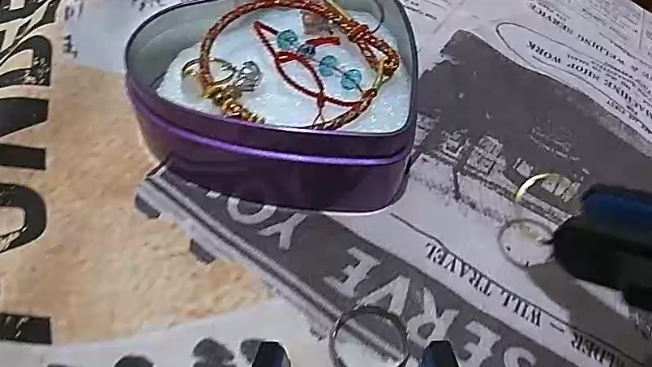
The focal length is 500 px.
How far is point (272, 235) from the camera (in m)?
0.151
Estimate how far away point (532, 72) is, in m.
0.196
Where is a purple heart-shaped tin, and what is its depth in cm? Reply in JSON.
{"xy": [250, 161], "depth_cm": 14.1}
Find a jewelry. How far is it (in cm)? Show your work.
Pixel: (358, 311)
Opposite edges: (328, 345), (409, 345)
Size in pixels = 409 − 328 = 81 px
Real size ≈ 2.2 cm
Distance = focal length × real size ÷ size in pixels = 500 × 2.2 ÷ 81 = 13.6 cm
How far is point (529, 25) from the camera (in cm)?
21.5
